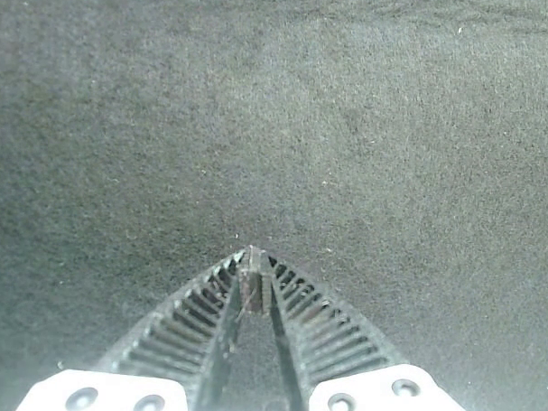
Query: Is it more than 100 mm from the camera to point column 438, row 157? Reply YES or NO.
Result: YES
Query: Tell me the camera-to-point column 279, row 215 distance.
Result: 155 mm
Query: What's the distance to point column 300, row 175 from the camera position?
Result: 160 mm
